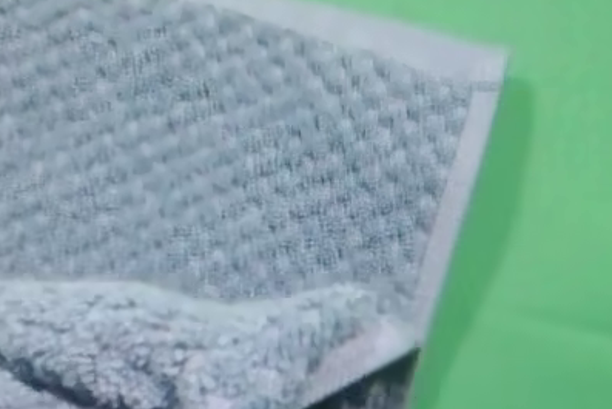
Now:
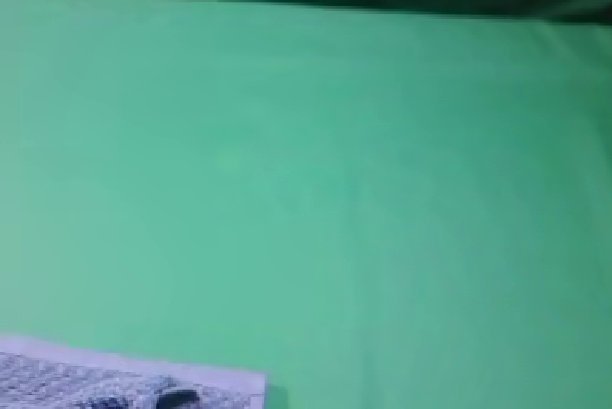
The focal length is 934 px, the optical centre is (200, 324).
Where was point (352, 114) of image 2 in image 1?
out of view
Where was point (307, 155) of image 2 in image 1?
out of view
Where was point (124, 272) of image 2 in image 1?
out of view
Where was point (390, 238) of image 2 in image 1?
out of view
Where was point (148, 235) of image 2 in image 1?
out of view
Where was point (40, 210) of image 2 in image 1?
out of view
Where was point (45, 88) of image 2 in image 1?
out of view
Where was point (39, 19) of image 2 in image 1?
out of view
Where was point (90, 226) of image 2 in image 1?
out of view
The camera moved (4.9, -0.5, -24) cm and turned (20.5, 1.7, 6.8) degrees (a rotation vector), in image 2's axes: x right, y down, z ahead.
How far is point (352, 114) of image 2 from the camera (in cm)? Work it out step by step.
In image 1: out of view, so can't triangulate
Depth ≈ 68.2 cm
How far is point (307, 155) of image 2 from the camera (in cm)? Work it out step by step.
In image 1: out of view, so can't triangulate
Depth ≈ 64.7 cm
